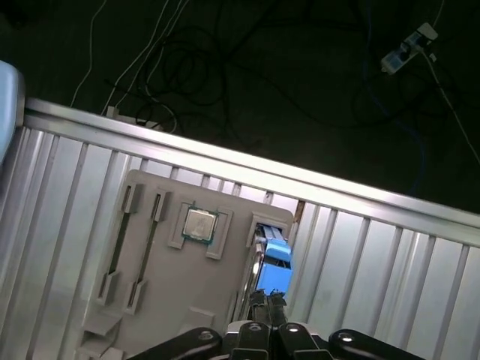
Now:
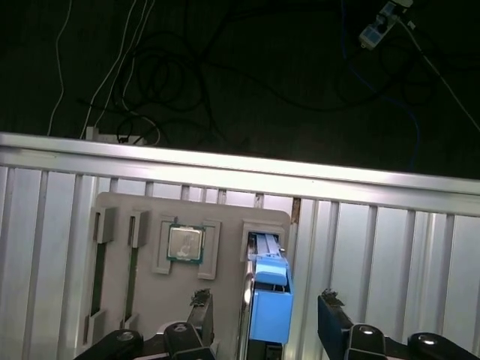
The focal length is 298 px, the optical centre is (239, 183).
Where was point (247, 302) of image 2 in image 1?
[255, 273]
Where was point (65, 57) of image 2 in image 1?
[98, 36]
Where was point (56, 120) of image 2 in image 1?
[79, 95]
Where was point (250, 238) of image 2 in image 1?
[257, 229]
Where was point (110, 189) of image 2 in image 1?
[140, 168]
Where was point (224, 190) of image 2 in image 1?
[239, 185]
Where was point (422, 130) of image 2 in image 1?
[427, 159]
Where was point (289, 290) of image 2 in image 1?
[289, 267]
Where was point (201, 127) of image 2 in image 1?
[217, 123]
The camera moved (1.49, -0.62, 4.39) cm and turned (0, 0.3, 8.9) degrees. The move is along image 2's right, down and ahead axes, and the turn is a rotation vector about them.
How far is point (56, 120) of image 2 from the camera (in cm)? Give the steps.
Match in image 1: (79, 95)
Lens distortion: small
Without the rotation = (79, 95) rotated by (0, -0.3, -8.9) degrees = (65, 121)
Shift in x = 65 - 56 = 9 px, too small to triangulate
Estimated depth: about 119.6 cm
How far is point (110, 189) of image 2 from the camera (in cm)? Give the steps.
Match in image 1: (140, 168)
Lens distortion: small
Without the rotation = (140, 168) rotated by (0, -0.3, -8.9) degrees = (137, 184)
Shift in x = 137 - 110 = 27 px
Pixels from centre = 137 - 239 = -102 px
Depth = (focal length * move right - pixels from centre * move ahead) / shift = (298 * 1.49 - (-102) * 4.39) / 27 = (444.02 - (-447.78)) / 27 = 891.8 / 27 = 33.0 cm
